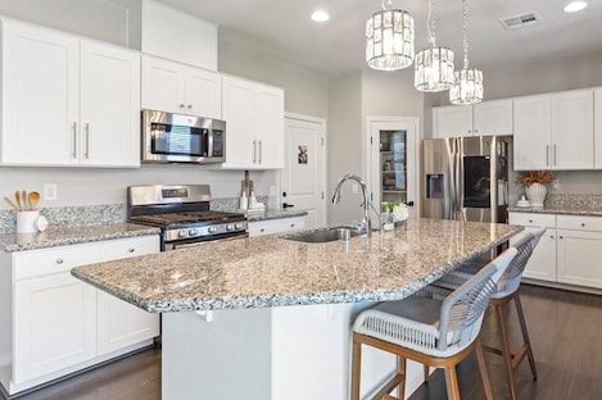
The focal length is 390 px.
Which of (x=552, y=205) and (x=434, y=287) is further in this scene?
(x=552, y=205)

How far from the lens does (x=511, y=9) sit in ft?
10.2

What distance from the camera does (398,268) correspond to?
1.50 m

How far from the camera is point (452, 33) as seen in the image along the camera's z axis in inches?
146

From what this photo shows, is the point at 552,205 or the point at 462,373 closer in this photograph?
the point at 462,373

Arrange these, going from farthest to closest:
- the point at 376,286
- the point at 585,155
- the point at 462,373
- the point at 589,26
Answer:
the point at 585,155 → the point at 589,26 → the point at 462,373 → the point at 376,286

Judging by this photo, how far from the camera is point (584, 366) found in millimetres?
2500

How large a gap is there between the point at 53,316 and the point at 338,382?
6.11 ft

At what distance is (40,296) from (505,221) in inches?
174

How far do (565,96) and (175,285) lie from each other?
4.69 m

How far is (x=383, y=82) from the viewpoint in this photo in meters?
5.10

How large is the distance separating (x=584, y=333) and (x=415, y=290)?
2658 mm

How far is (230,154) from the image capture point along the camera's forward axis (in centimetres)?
385

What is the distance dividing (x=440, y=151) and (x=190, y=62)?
10.3 ft

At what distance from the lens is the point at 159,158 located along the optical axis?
3.28 metres

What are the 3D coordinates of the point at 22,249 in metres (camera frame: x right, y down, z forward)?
(-1.58, 0.27, 2.42)

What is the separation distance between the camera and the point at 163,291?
4.10 ft

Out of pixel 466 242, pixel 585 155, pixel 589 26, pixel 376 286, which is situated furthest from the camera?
pixel 585 155

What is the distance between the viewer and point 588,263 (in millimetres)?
3880

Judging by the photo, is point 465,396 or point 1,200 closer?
point 465,396

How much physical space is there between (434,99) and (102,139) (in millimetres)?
4220

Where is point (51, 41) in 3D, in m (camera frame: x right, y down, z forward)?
(-1.66, -1.07, 2.73)

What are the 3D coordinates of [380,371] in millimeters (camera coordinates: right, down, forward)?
(412, 866, 2003)
